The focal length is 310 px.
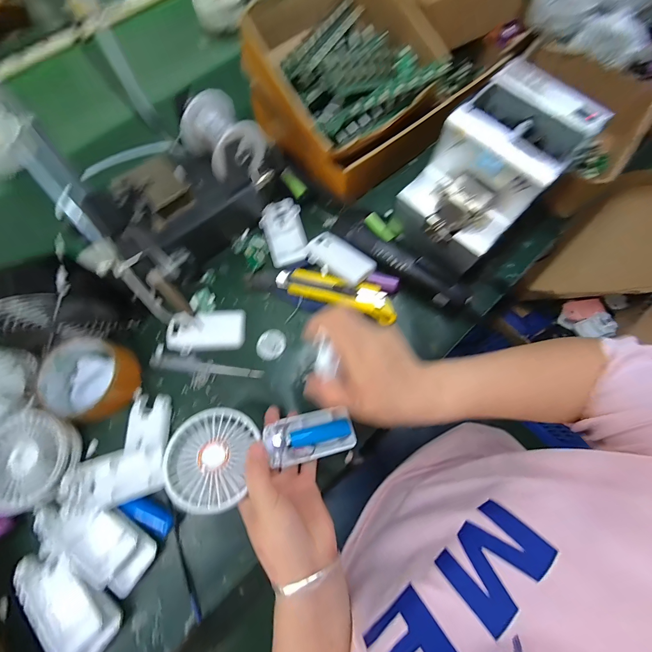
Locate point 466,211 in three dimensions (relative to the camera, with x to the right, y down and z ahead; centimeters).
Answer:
(15.4, -12.5, 33.8)

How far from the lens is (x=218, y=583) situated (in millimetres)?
312

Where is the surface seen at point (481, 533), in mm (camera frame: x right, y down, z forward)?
(125, 167, 248)

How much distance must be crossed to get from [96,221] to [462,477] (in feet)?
1.375

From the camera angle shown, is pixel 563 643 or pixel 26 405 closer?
pixel 563 643

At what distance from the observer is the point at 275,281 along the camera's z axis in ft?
1.322

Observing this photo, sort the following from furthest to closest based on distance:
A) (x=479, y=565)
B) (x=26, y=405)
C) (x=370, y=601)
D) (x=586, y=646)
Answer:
(x=26, y=405), (x=370, y=601), (x=479, y=565), (x=586, y=646)

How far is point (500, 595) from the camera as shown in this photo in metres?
0.214

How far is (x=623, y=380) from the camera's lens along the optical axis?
0.879 feet

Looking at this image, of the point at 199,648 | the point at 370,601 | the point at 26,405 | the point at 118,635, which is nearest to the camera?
the point at 370,601

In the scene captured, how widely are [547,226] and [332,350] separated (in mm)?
399

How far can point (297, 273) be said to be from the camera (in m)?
0.403

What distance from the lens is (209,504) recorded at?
26.9 cm

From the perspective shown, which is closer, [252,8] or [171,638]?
[171,638]

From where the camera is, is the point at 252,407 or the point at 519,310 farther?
the point at 519,310

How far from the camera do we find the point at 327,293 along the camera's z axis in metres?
0.396

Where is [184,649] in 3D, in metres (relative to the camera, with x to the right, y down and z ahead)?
(-0.369, 0.847, 0.806)

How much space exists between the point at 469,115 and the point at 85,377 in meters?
0.510

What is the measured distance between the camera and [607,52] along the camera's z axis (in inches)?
17.32

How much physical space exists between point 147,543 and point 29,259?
0.306 meters

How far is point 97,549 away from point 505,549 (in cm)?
36.8

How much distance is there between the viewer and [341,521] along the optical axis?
15.53 inches

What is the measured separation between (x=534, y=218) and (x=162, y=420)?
0.559 meters
